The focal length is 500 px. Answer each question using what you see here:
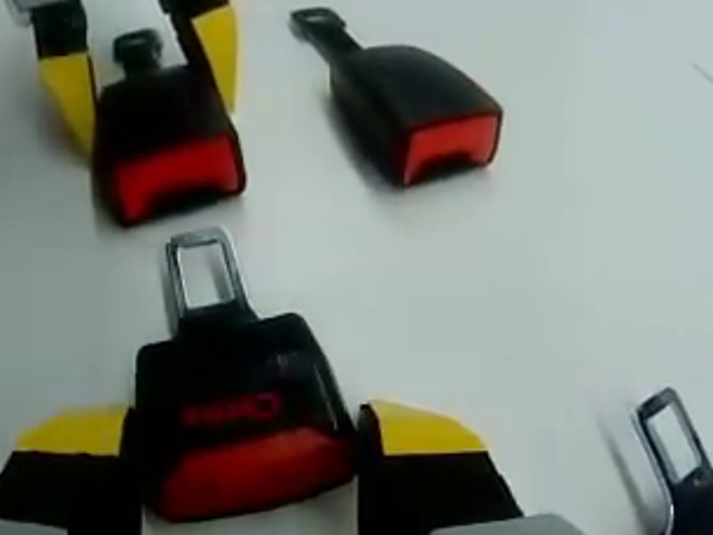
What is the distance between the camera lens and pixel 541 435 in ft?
0.467

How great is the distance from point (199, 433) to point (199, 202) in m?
0.100

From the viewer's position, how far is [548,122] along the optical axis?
0.245 m

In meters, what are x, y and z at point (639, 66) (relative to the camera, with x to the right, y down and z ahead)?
(0.227, -0.137, 0.312)

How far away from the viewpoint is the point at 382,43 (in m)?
0.279

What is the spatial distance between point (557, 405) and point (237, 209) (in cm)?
13.7

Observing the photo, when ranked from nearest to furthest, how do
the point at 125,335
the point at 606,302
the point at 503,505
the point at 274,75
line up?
the point at 503,505, the point at 125,335, the point at 606,302, the point at 274,75

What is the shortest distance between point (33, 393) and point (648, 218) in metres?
0.261

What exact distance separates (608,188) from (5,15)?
1.476ft

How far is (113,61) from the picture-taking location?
24.2 centimetres

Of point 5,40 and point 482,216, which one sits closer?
point 482,216

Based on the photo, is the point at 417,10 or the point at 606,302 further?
the point at 417,10

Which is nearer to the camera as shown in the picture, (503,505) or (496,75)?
(503,505)

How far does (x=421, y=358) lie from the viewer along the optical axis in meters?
0.155

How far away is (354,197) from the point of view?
0.195m

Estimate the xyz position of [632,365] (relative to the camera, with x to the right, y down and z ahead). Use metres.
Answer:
(0.104, 0.038, 0.160)

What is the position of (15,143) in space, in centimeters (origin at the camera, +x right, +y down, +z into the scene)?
(-16.6, -5.9, 19.6)

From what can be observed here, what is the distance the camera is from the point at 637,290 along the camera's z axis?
0.181m

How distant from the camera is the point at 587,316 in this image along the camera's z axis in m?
0.171

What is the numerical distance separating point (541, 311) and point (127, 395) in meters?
0.141

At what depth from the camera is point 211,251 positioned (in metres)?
0.168

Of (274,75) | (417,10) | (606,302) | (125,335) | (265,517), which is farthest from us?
(417,10)

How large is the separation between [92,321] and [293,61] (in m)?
0.182
